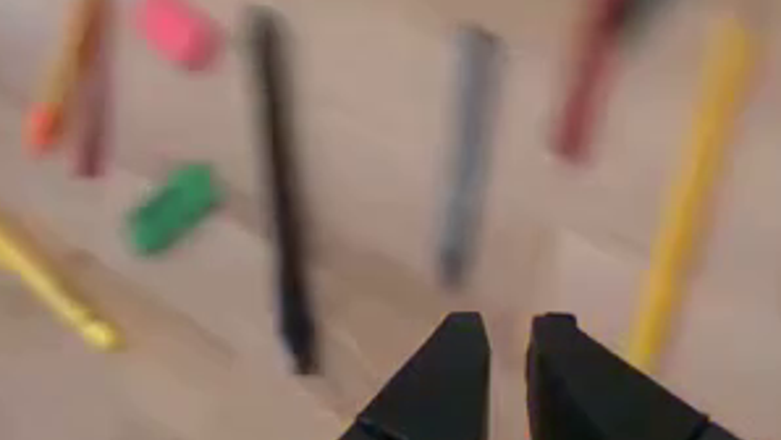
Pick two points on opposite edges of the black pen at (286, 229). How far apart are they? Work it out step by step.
Physical size: about 14.6 cm
Edges: (263, 8), (301, 373)
Apparent size = sqrt((301 - 263)^2 + (373 - 8)^2) = 367 px
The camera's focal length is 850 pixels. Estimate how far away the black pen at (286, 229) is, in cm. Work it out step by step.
Distance = focal length * physical size / apparent size = 850 * 14.6 / 367 = 33.8 cm
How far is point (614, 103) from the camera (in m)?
0.264
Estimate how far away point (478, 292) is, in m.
0.284
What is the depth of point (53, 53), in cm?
41.5
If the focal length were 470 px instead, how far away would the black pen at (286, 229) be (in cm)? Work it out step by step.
Distance = focal length * physical size / apparent size = 470 * 14.6 / 367 = 18.7 cm
